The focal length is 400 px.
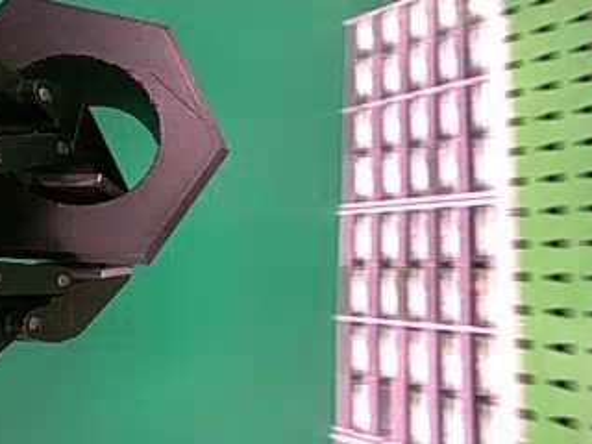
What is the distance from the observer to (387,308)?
1.837 ft

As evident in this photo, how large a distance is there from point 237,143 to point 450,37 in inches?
14.07

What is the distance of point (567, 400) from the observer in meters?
0.554

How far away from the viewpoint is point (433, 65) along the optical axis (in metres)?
0.578

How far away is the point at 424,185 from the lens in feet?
1.834

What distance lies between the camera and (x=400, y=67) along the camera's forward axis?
60.9 centimetres

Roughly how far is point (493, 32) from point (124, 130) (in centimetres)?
52.1

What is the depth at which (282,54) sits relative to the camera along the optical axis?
0.520 m

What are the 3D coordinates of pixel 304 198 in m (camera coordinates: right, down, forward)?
(0.011, -0.031, 0.547)

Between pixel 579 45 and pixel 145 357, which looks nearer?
pixel 145 357

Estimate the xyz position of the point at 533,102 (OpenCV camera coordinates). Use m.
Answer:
(0.379, -0.190, 0.637)

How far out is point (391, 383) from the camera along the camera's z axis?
54.3 cm

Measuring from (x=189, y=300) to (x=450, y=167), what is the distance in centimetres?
38.1

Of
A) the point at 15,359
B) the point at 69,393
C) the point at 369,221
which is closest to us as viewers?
the point at 15,359

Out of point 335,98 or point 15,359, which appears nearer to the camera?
point 15,359

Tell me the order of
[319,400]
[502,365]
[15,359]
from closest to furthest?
[15,359] → [502,365] → [319,400]

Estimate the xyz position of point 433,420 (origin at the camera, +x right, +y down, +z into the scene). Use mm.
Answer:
(176, 254, 505)

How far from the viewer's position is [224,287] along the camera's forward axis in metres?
0.413

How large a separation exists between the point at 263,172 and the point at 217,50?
0.465 feet

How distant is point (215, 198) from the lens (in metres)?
0.411

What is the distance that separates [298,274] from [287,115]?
209mm

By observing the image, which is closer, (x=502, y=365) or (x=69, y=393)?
(x=69, y=393)

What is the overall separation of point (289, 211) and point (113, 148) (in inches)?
9.65
